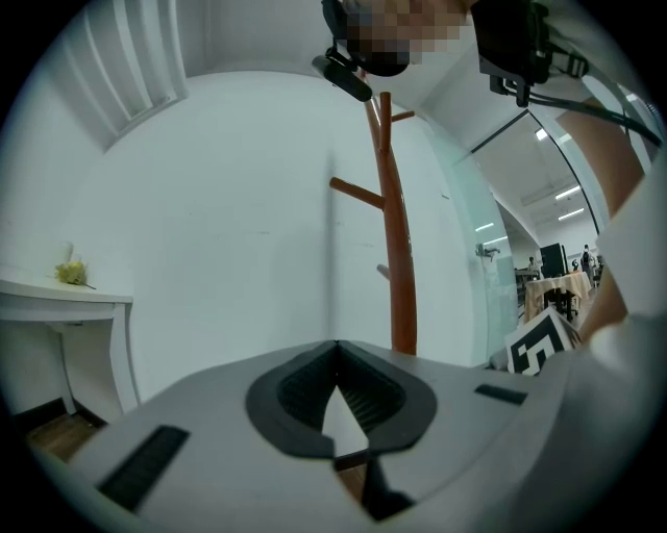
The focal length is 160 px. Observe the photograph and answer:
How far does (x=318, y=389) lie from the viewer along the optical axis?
0.275ft

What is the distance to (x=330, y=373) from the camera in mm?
95

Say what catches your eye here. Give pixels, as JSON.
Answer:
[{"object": "glass partition", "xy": [492, 279]}, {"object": "pole", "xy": [394, 229]}]

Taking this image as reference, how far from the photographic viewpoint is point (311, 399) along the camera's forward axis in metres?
0.076
